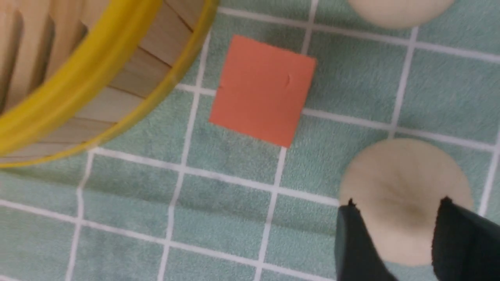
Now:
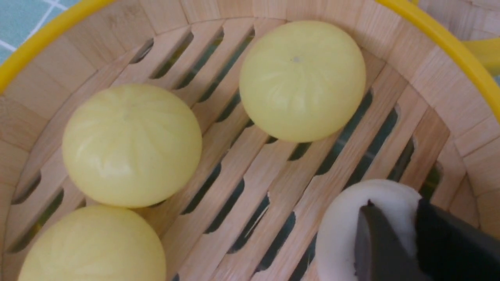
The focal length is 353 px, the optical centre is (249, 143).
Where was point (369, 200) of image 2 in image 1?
moved
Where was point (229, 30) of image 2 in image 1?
out of view
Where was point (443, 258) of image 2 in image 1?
on the gripper
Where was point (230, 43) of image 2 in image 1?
out of view
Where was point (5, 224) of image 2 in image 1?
out of view
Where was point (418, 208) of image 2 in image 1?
on the gripper
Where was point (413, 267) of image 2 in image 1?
on the gripper
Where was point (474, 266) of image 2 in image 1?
on the gripper
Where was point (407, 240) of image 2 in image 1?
on the gripper
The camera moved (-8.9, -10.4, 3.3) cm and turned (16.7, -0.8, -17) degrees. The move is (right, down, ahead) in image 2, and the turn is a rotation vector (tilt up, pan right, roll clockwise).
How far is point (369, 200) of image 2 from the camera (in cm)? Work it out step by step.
Match in image 1: it moved, so can't triangulate
Depth by eye ≈ 11.4 cm
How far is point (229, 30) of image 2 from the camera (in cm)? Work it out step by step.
Match in image 1: out of view, so can't triangulate
Depth by eye ≈ 17.6 cm
